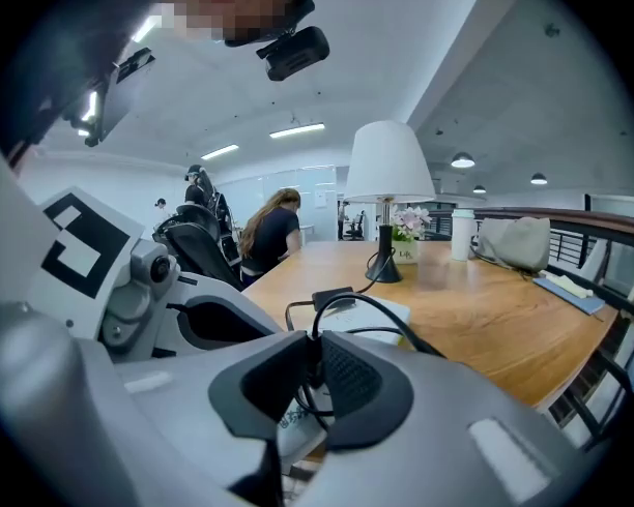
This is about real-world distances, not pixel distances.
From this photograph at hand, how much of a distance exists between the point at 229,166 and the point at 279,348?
18.527ft

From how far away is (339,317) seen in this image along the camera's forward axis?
7.42 inches

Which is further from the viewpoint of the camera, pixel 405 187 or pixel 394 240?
pixel 394 240

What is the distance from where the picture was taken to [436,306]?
23.5cm

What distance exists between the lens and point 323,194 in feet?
13.162

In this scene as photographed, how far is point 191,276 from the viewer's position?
109 millimetres

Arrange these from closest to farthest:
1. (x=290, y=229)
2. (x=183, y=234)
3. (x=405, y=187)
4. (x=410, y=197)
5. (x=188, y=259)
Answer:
1. (x=405, y=187)
2. (x=410, y=197)
3. (x=183, y=234)
4. (x=188, y=259)
5. (x=290, y=229)

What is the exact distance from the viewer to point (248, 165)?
410.8 cm

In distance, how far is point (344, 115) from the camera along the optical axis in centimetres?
298.3

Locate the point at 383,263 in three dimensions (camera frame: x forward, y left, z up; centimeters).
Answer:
(36.9, -16.4, -2.4)

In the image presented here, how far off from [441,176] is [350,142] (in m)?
3.357

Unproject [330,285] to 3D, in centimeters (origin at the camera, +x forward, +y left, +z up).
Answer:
(36.3, -3.3, -7.4)

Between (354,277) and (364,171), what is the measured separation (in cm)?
25.4

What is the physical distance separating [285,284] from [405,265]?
1.230 feet

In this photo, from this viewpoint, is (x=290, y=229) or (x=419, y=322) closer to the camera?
(x=419, y=322)

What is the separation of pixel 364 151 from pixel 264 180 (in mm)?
4564

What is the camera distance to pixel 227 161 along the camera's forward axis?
4115mm

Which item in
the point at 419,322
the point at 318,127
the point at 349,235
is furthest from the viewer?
the point at 349,235

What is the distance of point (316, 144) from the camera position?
3707 millimetres

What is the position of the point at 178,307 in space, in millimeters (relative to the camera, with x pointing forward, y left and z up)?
(85, 97, -38)

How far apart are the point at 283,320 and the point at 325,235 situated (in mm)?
4006

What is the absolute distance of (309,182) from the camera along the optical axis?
4.001 m

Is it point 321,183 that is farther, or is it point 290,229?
point 321,183
